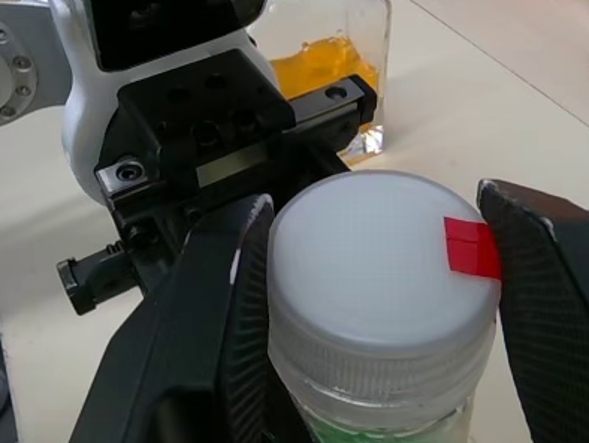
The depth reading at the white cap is 7.8 cm.
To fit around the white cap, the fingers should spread 3.3 cm.
